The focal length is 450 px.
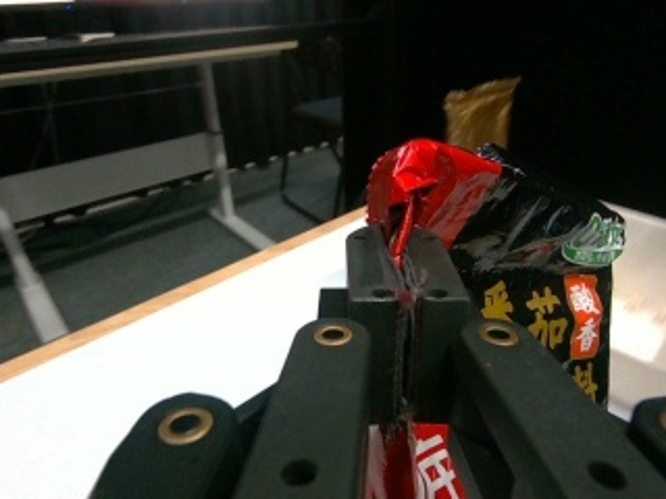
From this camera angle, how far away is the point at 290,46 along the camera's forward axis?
1224 millimetres

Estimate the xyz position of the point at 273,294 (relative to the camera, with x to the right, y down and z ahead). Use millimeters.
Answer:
(-59, 45, 458)

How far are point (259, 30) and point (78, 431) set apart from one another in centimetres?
106.0

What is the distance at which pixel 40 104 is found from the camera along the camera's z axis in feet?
5.080

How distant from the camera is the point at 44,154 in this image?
1.622 m

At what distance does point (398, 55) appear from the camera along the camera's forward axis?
1.323 meters

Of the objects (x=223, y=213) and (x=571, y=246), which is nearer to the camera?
(x=571, y=246)

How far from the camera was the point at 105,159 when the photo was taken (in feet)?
5.182

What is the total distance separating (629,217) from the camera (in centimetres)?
38.8

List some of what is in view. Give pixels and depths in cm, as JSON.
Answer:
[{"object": "packet", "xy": [531, 267], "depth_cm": 14.8}]

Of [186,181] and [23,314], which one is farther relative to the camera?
[186,181]

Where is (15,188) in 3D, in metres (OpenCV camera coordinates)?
(-0.992, -0.192, 1.437)

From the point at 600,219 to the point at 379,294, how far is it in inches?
4.45

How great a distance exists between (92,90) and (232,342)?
5.269 ft

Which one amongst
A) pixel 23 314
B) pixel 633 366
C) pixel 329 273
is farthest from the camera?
pixel 23 314

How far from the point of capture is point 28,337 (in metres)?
1.362

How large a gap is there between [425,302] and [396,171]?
0.132 ft

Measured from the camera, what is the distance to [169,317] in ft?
1.408
